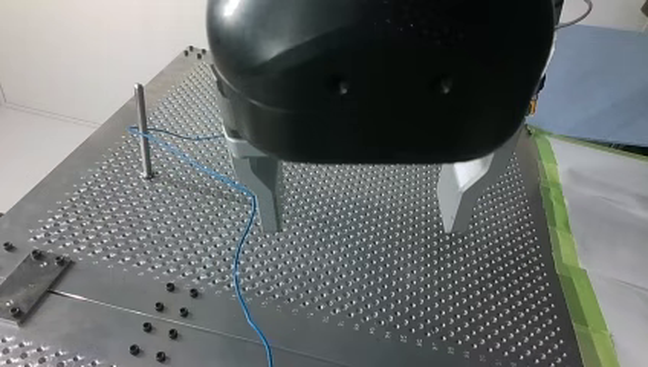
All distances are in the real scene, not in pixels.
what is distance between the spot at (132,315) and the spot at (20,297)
126 mm
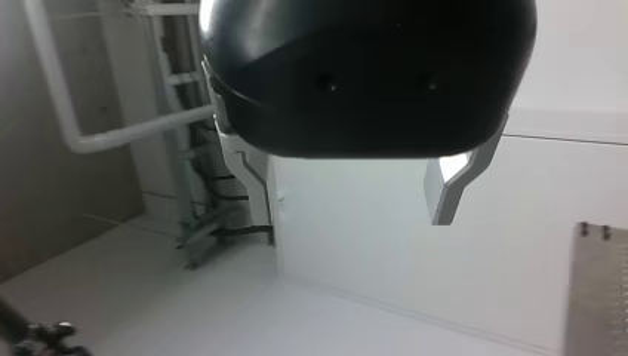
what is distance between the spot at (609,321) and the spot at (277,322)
1250 mm
